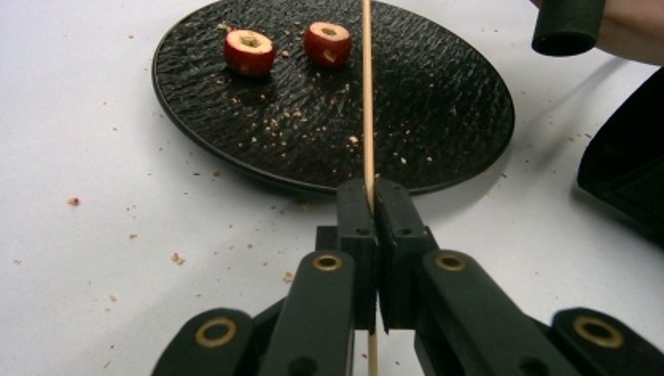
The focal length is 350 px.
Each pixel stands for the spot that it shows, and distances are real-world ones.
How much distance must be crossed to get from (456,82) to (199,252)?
0.187 meters

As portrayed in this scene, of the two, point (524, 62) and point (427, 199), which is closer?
point (427, 199)

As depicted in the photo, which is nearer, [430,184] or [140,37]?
[430,184]

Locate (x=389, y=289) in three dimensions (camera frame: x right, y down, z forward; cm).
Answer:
(1.3, 2.3, 7.8)

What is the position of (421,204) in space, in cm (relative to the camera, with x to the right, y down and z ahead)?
(4.4, 0.8, 17.2)

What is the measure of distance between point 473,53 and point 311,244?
186 millimetres

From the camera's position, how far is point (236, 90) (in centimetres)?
19.4

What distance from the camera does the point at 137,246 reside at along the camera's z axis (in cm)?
13.8

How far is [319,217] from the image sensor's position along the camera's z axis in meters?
0.159

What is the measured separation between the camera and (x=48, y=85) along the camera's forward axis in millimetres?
193

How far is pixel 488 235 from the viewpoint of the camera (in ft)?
0.541

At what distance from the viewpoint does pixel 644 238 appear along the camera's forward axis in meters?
0.177

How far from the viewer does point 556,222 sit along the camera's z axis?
0.176 m

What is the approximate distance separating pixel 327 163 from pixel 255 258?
5.3cm

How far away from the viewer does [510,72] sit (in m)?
0.279

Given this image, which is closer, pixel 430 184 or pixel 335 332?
pixel 335 332

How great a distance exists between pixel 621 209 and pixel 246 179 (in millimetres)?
191
